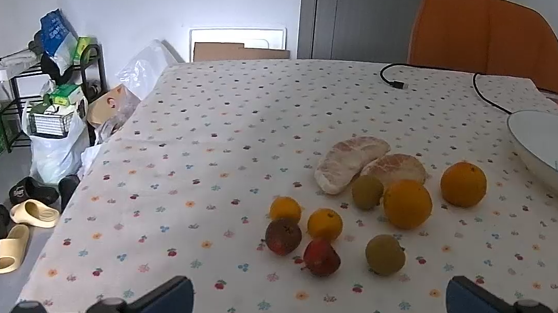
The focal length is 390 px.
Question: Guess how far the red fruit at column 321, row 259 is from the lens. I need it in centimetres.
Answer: 24 centimetres from the camera.

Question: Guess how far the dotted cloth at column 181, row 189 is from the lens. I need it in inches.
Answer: 12 inches.

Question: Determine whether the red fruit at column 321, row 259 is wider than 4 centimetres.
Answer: No

